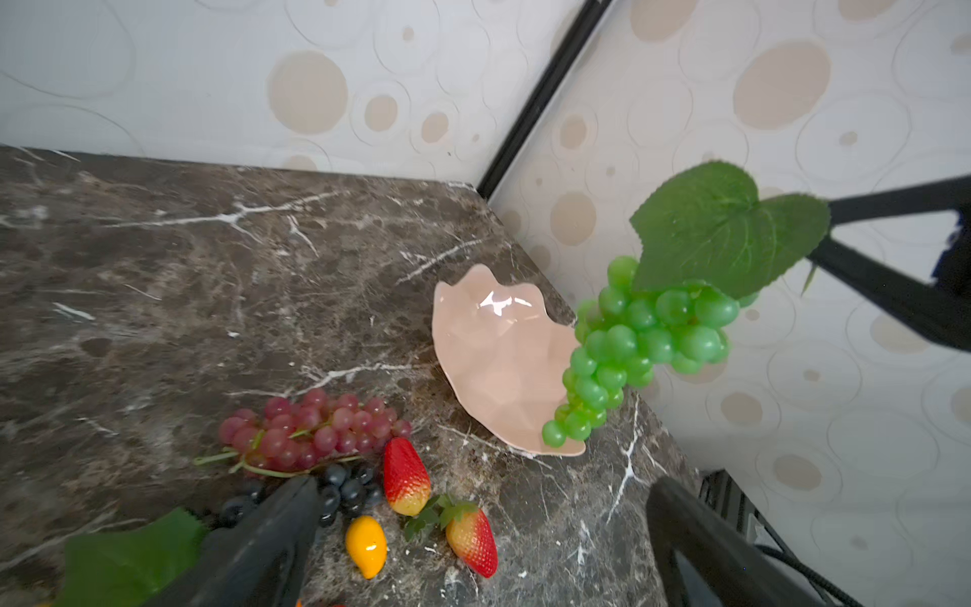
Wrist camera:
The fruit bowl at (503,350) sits 396 mm from the gripper's fingertips.
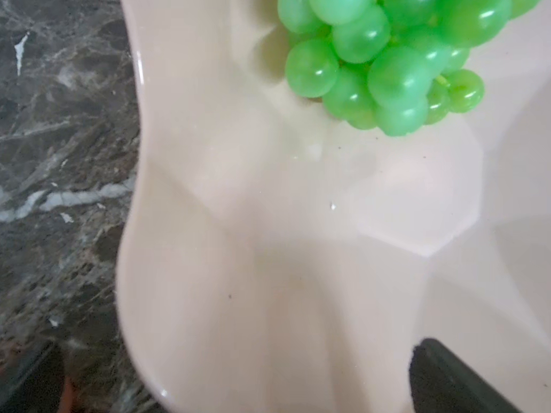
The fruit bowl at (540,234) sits 148 mm from the gripper's fingertips.
